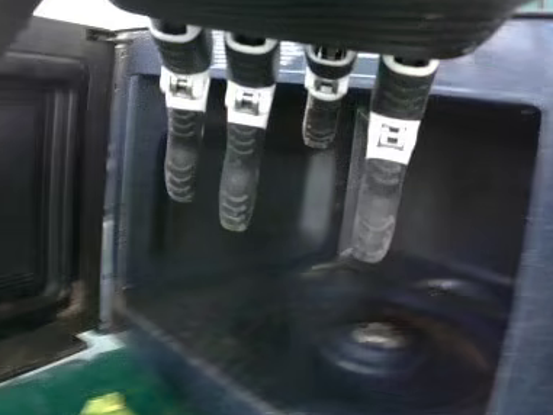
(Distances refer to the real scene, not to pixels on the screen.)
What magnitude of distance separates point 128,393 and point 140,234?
132 millimetres

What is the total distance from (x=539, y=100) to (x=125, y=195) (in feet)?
1.07

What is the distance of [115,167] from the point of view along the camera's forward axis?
0.41 m

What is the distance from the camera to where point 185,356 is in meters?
0.35

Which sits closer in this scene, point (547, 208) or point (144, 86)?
point (547, 208)

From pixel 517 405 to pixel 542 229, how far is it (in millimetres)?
70

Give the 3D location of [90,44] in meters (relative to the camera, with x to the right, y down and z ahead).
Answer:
(-0.142, -0.122, 0.376)

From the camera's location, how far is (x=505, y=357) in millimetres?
189

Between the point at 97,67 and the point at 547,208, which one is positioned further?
the point at 97,67

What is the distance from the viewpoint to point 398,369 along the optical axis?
1.170 feet

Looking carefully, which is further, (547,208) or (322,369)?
(322,369)

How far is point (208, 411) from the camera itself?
33.8cm

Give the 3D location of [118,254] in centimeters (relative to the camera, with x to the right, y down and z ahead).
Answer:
(-12.8, 4.0, 42.1)

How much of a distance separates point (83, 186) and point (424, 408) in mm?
290

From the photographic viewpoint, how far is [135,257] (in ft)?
1.40

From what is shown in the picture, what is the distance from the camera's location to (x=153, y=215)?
1.429ft

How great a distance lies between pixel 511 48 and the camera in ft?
0.59

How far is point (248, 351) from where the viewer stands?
36.8 cm

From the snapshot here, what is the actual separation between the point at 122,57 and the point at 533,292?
337 millimetres

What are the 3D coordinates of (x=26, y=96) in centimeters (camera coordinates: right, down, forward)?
(-17.8, -7.6, 34.7)

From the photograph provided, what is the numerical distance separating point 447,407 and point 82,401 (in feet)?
0.80
